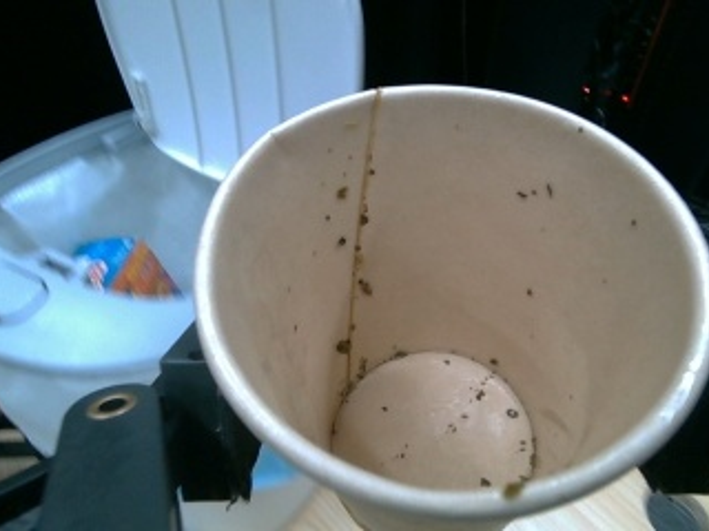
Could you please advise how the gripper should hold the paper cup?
Gently, to avoid crushing it.

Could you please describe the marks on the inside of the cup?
There are small dark specks scattered over its walls and bottom.

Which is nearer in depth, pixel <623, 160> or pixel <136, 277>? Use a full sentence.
Between pixel <623, 160> and pixel <136, 277>, the one more in the foreground is pixel <623, 160>.

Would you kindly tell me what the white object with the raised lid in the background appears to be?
It appears to be a trash bin with its lid open.

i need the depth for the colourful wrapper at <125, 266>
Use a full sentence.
Looking through the camera, the colourful wrapper at <125, 266> is about 30.4 centimetres away.

